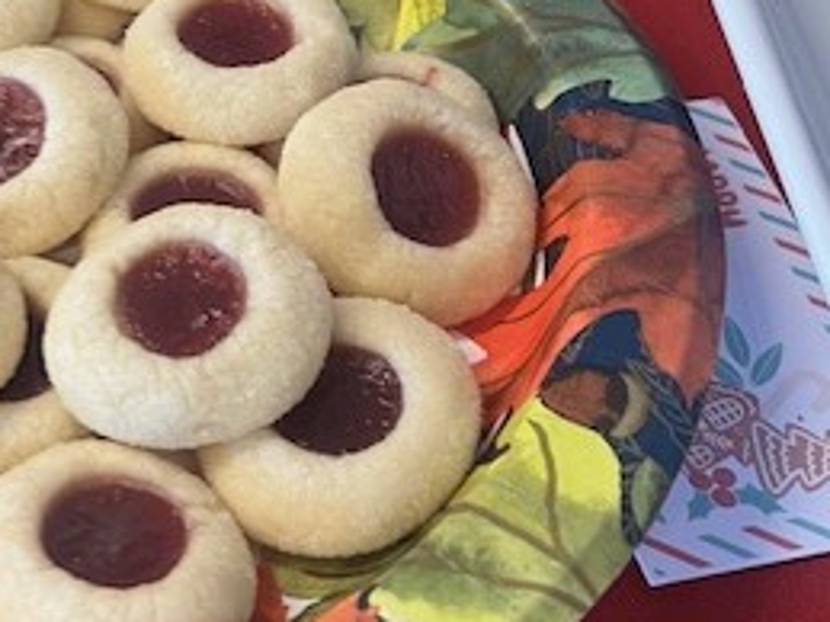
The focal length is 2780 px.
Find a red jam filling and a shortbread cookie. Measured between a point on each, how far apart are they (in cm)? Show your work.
Red jam filling: at (113, 533), depth ≈ 45.8 cm
Shortbread cookie: at (104, 572), depth ≈ 45.1 cm
Offset in the image plane ≈ 0.5 cm
Depth offset = 45.8 − 45.1 = 0.7 cm
Total distance = √(offset in the image plane² + depth offset²) = √(0.5² + 0.7²) = 0.9 cm
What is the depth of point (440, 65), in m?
0.536
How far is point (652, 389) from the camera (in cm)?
45.5
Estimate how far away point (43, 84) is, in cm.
51.9
